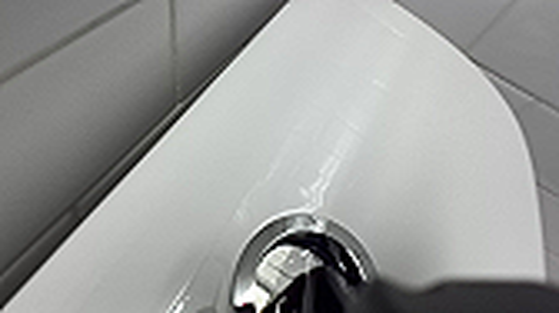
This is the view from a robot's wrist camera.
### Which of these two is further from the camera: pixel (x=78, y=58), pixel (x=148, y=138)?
Pixel (x=148, y=138)

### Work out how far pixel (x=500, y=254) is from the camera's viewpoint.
Approximately 15.3 cm

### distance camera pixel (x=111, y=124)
Approximately 13.9 cm

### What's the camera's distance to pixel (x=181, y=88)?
Approximately 18.2 cm

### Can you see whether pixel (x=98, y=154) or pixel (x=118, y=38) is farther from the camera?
Pixel (x=98, y=154)

